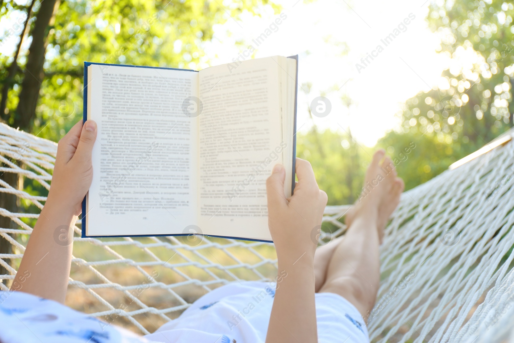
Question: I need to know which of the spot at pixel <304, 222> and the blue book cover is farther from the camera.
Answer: blue book cover

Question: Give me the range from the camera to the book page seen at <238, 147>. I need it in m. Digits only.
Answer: 0.454

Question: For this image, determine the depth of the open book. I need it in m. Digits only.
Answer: 0.482

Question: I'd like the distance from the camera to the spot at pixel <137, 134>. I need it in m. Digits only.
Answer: 0.472

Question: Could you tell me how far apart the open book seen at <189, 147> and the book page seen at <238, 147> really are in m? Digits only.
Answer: 0.069

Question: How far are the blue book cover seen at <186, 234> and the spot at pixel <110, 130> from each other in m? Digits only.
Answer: 0.156

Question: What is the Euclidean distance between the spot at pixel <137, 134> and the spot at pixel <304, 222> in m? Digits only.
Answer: 0.234

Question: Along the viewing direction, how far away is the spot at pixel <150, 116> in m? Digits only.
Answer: 0.476

